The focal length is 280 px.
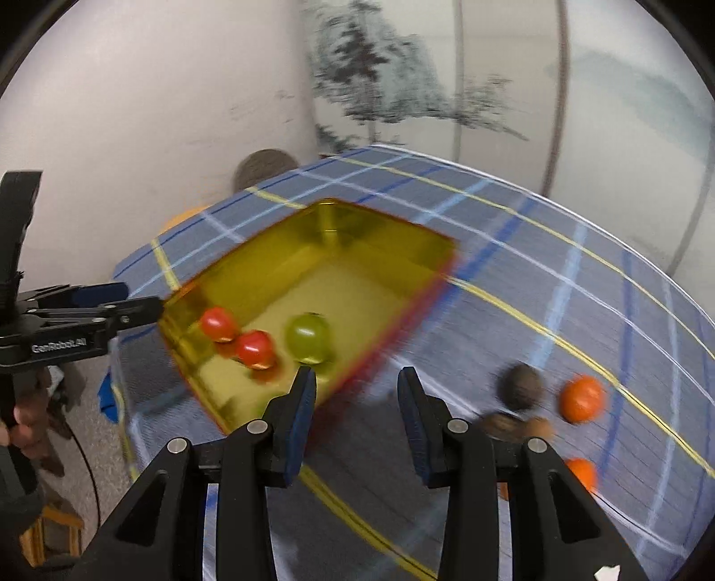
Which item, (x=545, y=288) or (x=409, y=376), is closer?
(x=409, y=376)

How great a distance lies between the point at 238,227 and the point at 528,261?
1.330 ft

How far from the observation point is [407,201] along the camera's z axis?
395 millimetres

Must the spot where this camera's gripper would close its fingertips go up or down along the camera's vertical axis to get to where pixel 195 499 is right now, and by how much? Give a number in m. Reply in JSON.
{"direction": "down", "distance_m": 0.018}

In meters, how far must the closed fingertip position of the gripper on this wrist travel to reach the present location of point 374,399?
0.069

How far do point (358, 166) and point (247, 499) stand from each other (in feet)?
1.915

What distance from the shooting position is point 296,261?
0.304 metres

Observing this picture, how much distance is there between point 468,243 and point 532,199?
244 mm

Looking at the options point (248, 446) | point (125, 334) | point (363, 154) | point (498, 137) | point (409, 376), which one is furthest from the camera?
point (498, 137)

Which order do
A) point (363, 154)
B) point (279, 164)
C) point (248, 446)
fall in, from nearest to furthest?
point (248, 446)
point (363, 154)
point (279, 164)

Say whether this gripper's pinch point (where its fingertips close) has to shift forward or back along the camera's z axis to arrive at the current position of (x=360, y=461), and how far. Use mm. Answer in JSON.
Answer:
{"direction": "forward", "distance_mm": 29}

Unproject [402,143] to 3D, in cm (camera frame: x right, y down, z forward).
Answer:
(23.1, -78.2, 116.6)

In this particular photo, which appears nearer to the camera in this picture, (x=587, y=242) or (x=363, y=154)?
(x=587, y=242)

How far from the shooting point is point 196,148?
1.166 metres

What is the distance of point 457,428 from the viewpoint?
0.241 ft

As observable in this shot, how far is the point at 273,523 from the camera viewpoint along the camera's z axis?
0.419ft

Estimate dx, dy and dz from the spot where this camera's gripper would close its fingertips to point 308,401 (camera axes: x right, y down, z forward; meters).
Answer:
(-0.019, 0.000, -0.031)

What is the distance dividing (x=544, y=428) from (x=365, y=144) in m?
1.545

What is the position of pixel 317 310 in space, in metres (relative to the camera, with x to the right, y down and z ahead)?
(-0.035, 0.006, 0.252)

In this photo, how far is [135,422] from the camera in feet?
0.549

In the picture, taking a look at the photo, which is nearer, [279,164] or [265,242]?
[265,242]

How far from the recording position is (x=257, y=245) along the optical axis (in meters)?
0.268

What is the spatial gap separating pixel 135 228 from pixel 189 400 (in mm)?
1551

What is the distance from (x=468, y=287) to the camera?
259 mm

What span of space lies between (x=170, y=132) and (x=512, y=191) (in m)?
1.579

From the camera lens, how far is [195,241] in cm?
37.0

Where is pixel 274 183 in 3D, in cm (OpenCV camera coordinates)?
(-16.2, -23.9, 49.6)
